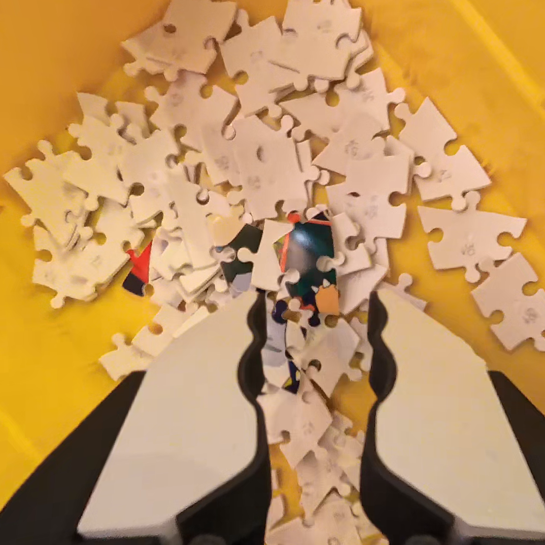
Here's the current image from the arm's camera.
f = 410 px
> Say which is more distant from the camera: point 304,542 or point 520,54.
Point 304,542, by depth.
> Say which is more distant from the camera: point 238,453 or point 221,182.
Point 221,182, by depth.
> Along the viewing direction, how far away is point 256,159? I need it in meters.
Its depth is about 0.169 meters.
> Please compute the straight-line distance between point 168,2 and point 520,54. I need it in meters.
Roughly 0.137 meters in a straight line.
